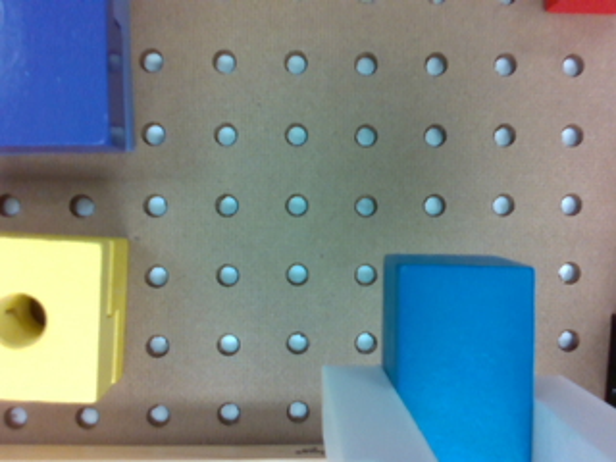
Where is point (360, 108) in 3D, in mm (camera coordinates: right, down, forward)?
(19, -44, 214)

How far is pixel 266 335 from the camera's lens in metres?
0.216

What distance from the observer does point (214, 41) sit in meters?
0.210

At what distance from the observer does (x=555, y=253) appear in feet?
0.723

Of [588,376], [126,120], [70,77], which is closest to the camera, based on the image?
[70,77]

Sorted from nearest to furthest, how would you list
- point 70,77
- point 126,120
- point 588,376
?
point 70,77 < point 126,120 < point 588,376

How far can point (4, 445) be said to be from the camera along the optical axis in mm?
210

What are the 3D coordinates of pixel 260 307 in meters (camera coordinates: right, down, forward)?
(-0.018, 0.028, 0.215)

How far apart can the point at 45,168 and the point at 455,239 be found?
0.149m

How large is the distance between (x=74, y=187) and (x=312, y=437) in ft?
0.408

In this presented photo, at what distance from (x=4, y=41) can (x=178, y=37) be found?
0.056m

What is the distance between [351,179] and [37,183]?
0.363 feet

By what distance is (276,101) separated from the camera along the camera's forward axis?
21.2cm

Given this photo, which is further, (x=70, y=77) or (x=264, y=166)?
(x=264, y=166)

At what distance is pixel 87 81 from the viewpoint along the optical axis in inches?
7.04

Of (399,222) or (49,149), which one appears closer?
(49,149)

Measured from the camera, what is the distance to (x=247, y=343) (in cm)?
21.6

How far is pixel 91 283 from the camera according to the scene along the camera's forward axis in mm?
182

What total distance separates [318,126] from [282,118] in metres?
0.013

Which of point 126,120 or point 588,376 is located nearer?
point 126,120

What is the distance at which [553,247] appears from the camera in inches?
8.67

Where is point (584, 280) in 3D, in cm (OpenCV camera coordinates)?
(10.2, 1.9, 22.2)

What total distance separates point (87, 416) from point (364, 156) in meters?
0.137
